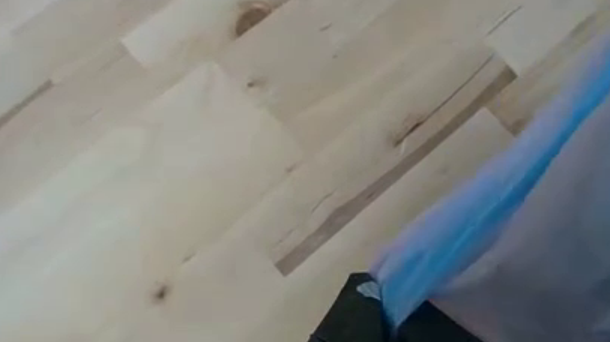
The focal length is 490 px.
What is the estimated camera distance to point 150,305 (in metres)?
0.275

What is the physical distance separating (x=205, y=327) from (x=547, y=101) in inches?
10.13

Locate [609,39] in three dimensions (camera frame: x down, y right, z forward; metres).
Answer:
(-0.089, 0.207, 0.325)

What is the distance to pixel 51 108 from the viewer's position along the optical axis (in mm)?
300

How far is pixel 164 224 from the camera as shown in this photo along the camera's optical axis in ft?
0.937

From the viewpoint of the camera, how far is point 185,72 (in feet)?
1.011

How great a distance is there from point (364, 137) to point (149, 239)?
141 millimetres

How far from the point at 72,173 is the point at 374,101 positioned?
185 mm

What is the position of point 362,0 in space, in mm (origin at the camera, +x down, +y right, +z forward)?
(-110, 38, 324)

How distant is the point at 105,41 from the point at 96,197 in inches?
3.82

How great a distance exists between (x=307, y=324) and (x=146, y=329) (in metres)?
0.090

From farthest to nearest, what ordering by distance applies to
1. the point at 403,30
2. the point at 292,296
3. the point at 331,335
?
the point at 403,30 → the point at 292,296 → the point at 331,335

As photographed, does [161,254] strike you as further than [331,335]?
Yes

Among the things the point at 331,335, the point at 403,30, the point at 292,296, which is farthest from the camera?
the point at 403,30

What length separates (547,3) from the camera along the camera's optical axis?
329 mm

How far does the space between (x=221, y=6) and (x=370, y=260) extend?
18.4cm

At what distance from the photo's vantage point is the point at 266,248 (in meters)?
0.284

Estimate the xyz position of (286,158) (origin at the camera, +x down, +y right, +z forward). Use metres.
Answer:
(-0.007, -0.011, 0.297)

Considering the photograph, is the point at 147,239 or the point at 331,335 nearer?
the point at 331,335

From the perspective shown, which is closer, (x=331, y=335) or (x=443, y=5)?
(x=331, y=335)

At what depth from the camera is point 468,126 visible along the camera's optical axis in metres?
0.306

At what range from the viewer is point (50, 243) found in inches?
11.08

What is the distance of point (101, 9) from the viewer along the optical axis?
0.316 m
